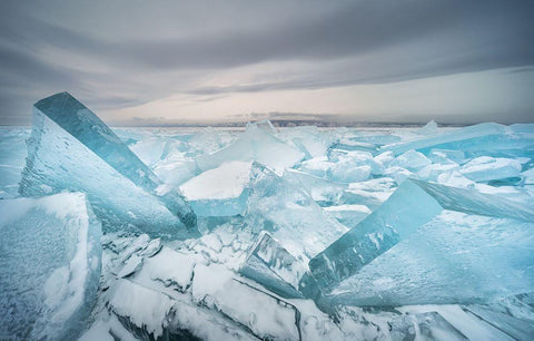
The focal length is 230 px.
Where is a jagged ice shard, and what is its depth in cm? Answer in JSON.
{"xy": [99, 171], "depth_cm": 126.2}
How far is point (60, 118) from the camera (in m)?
1.162
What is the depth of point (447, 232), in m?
0.951
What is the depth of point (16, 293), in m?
0.926
